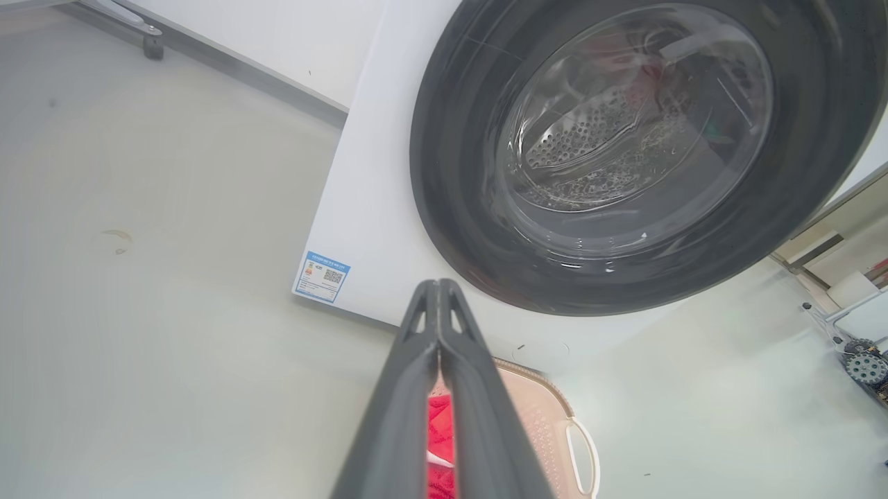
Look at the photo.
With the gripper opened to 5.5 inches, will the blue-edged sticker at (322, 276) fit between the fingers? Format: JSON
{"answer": true}

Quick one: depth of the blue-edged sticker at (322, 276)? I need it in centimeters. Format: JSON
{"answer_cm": 55.6}

